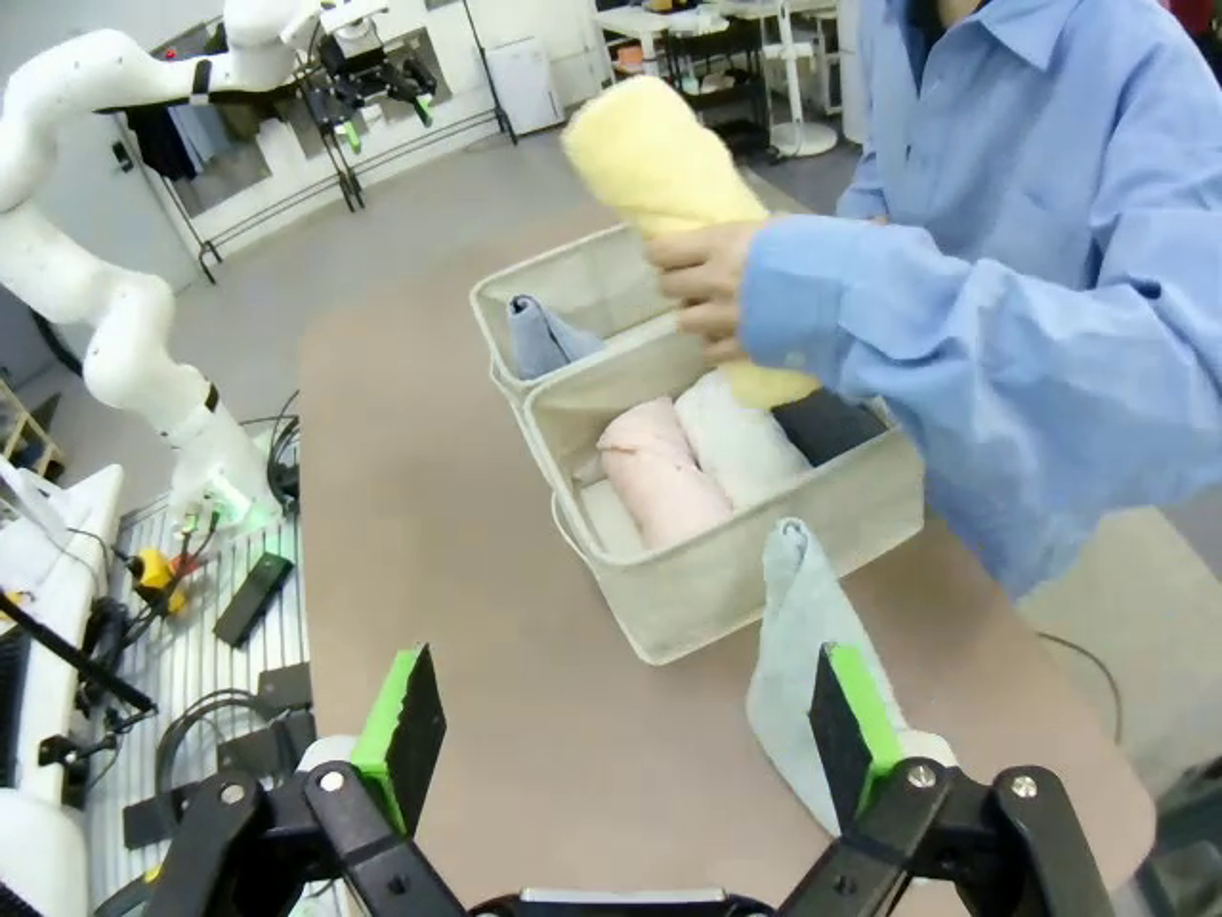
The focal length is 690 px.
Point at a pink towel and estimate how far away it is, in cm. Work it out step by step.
Location: (673, 501)
Opposite edges: (621, 497), (694, 455)
Apparent span = sqrt((694 - 621)^2 + (497 - 455)^2) = 84 px
Physical span ≈ 7.2 cm
Distance = focal length * physical span / apparent span = 690 * 7.2 / 84 = 59.1 cm
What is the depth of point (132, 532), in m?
1.056
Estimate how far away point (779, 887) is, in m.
0.412
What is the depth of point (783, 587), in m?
0.380
